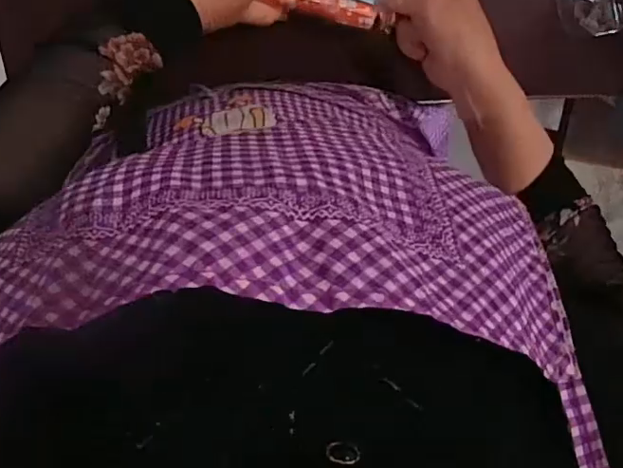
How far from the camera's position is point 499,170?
40.7cm

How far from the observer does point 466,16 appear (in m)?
0.404

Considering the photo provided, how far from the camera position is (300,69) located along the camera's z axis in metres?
2.382

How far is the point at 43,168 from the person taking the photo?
28.1 centimetres

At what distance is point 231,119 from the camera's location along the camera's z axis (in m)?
0.376

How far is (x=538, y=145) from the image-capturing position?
0.397m

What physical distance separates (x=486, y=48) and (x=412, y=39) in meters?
0.063

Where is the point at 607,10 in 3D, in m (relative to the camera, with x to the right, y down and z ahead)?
(0.280, -0.214, 0.470)

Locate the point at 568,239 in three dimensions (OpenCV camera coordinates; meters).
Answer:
(0.179, 0.001, 0.378)

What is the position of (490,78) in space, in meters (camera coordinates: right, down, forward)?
(0.130, -0.114, 0.399)

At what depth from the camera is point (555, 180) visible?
1.341ft

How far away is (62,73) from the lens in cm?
32.9

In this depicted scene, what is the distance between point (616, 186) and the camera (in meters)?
1.403
